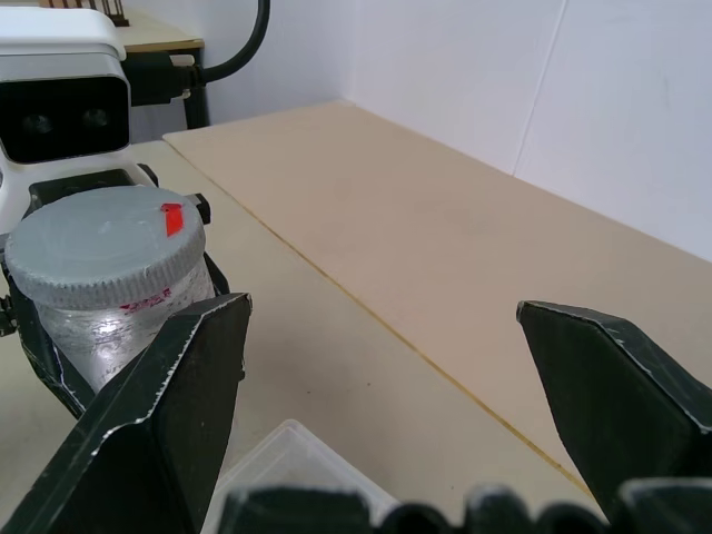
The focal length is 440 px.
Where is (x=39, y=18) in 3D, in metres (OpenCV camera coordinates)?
(-0.092, -0.073, 0.128)

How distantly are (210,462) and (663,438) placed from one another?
0.07m

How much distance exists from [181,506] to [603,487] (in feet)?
0.22

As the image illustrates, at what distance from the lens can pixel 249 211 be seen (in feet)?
1.77

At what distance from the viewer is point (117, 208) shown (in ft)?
0.40

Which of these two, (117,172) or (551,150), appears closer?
(117,172)

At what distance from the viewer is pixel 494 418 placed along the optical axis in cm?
33.4

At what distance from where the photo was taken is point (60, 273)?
3.88 inches

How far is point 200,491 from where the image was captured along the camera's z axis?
6.9 cm

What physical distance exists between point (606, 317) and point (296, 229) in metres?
0.46

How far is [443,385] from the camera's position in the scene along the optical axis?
35.7 cm

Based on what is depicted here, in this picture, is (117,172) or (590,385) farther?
(117,172)

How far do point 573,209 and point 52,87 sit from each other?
2.151 feet

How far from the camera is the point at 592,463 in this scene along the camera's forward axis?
7.6cm

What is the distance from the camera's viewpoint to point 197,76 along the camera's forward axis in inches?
6.83

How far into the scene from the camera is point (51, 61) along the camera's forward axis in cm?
12.8

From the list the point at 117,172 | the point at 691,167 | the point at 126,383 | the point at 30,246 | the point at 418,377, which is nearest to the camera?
the point at 126,383

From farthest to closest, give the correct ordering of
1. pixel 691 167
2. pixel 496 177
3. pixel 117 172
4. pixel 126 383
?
pixel 496 177 → pixel 691 167 → pixel 117 172 → pixel 126 383

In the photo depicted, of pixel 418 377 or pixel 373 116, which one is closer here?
pixel 418 377

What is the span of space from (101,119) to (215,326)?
0.11 metres

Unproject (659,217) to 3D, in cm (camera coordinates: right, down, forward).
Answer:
(38.7, -6.2, 54.9)

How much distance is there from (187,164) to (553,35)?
1.725 ft

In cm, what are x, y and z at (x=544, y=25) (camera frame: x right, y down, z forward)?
(25.2, -31.5, 57.0)
